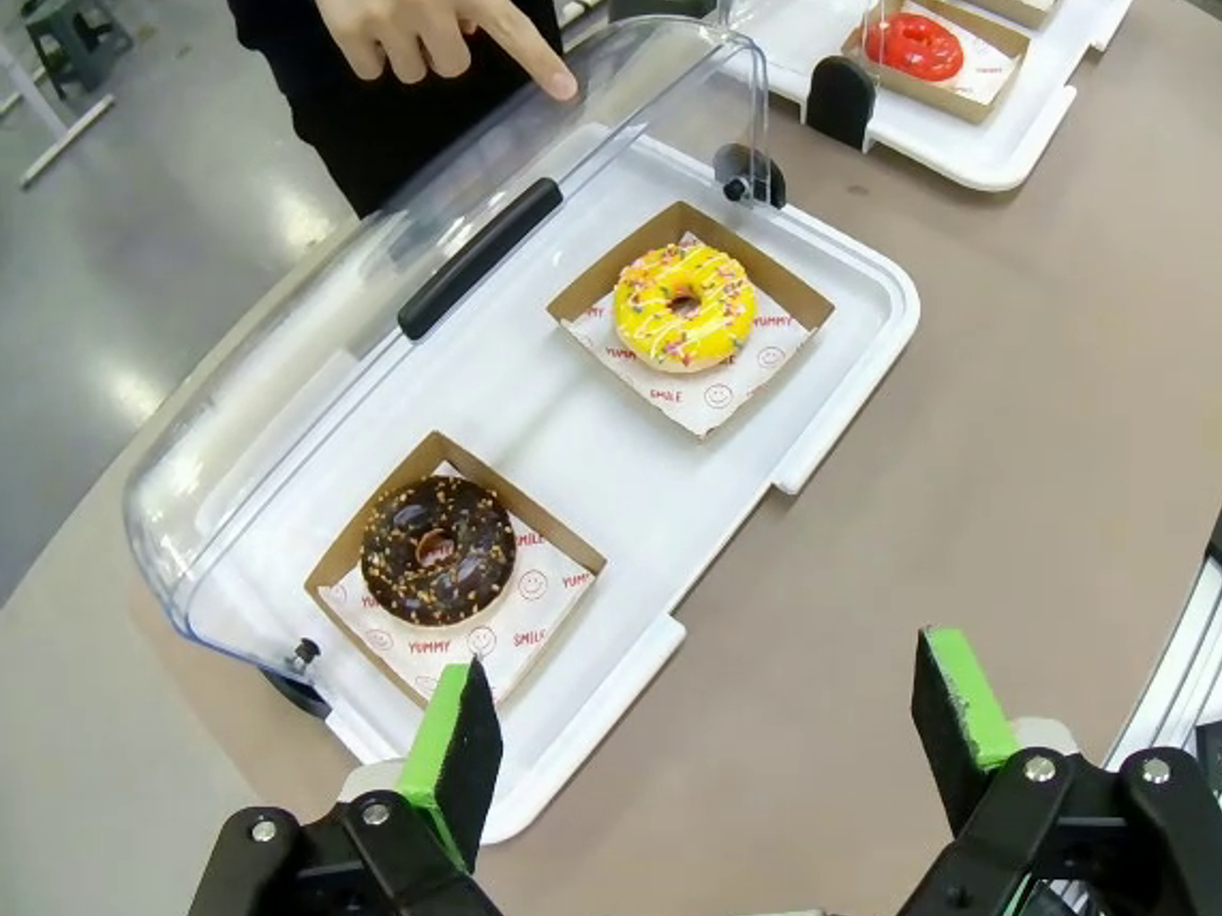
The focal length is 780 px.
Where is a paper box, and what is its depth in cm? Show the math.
Location: (707, 399)
Edges: (617, 246), (770, 380)
Size in pixels = sqrt((770 - 617)**2 + (380 - 246)**2) = 203 px
True size ~ 13.9 cm
Depth = focal length * true size / size in pixels = 780 * 13.9 / 203 = 53.4 cm
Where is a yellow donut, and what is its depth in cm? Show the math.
Location: (688, 296)
Edges: (615, 307), (756, 307)
Size in pixels = 756 - 615 = 141 px
True size ~ 9.1 cm
Depth = focal length * true size / size in pixels = 780 * 9.1 / 141 = 50.3 cm
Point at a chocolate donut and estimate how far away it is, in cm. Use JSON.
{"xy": [439, 533], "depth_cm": 43.1}
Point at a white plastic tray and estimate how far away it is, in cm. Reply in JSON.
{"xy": [497, 377], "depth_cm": 50.9}
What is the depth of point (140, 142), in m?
2.022
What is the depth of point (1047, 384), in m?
0.494
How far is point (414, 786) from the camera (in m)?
0.100
